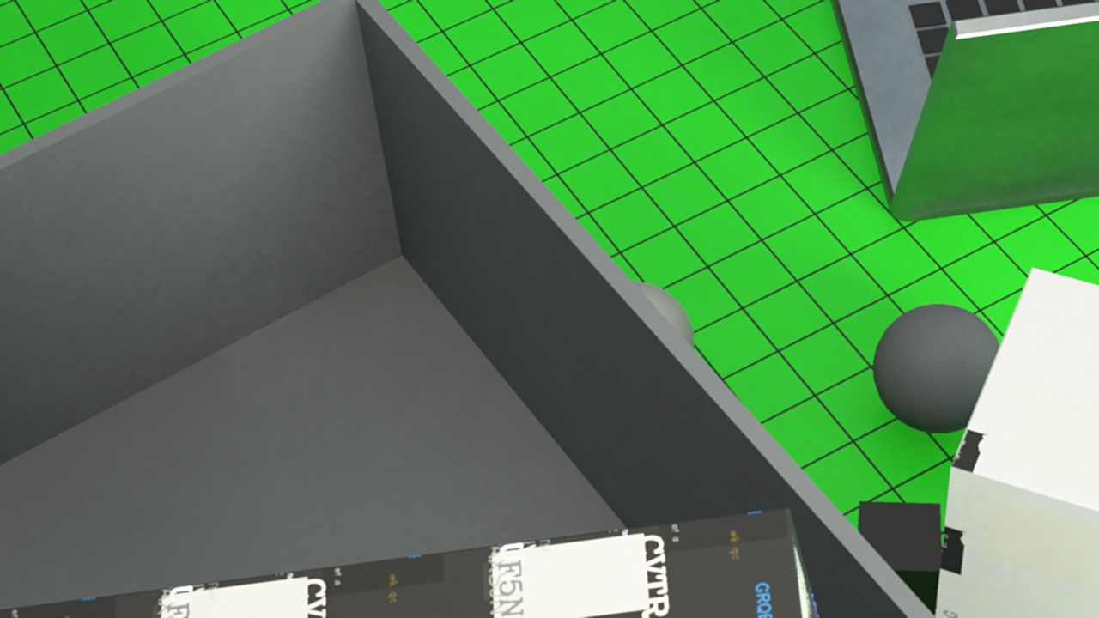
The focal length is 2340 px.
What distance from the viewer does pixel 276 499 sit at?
103.6cm

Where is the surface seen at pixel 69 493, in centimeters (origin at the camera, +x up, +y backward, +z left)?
(-8.3, -104.6, 21.4)

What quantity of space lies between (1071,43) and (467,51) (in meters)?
0.375

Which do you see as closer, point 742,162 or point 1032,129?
point 1032,129

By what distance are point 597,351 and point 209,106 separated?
19.9 centimetres

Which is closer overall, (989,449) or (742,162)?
(989,449)

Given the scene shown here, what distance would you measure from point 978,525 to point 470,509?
265 mm

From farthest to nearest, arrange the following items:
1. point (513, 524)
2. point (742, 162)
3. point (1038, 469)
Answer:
point (742, 162), point (513, 524), point (1038, 469)

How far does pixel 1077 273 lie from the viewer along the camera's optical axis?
42.86 inches

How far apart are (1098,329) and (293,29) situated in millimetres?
357

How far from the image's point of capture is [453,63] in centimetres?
120.6

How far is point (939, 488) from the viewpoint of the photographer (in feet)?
3.339

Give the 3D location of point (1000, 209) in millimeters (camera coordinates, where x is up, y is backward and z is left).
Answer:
(47, -1114, -214)

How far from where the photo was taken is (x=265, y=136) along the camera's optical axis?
1.017 m

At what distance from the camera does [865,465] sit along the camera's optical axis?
40.49 inches

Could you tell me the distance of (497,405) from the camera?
106.0 cm

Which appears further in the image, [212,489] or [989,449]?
[212,489]

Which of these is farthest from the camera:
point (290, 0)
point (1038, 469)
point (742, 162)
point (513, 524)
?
point (290, 0)

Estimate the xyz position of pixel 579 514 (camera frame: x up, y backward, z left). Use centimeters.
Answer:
(-8.9, -101.9, -1.3)

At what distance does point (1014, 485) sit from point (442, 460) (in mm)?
311

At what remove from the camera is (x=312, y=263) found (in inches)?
42.86

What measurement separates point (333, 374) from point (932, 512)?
0.285 meters

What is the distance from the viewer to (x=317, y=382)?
1076 millimetres
